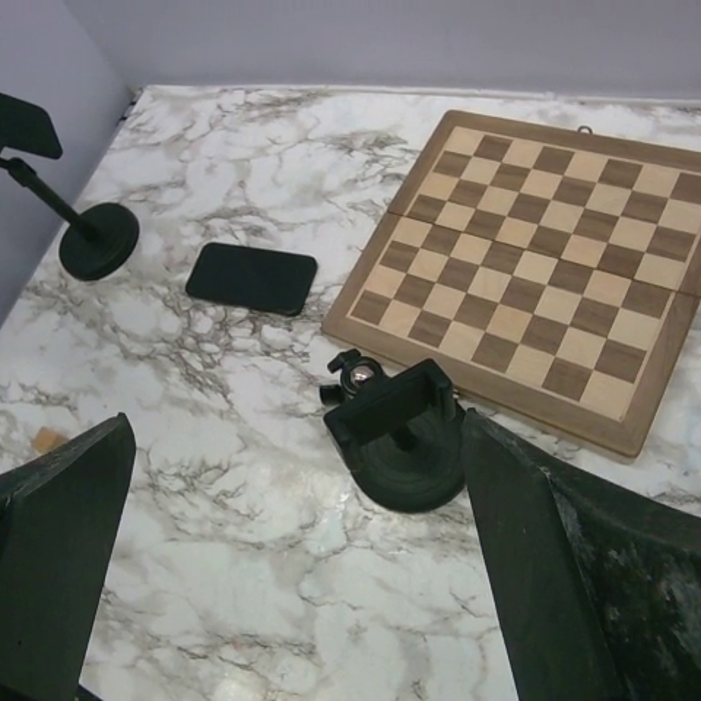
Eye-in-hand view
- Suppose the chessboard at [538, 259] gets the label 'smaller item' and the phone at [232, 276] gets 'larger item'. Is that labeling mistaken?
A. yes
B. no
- A. yes
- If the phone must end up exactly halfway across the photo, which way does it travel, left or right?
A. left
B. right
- B. right
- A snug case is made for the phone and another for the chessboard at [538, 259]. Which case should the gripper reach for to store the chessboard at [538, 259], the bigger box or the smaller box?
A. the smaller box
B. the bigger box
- B. the bigger box
